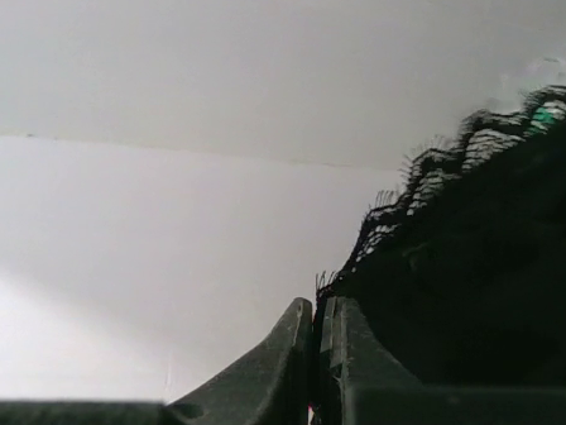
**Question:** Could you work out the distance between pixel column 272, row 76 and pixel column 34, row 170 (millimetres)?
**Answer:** 377 mm

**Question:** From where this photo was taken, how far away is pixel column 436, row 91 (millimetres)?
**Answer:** 484 mm

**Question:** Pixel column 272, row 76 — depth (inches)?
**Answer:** 19.7 in

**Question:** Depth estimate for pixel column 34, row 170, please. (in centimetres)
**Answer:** 72.3 cm

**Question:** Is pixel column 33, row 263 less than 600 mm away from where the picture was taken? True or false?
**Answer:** false

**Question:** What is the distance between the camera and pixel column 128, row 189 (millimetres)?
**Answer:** 731 mm

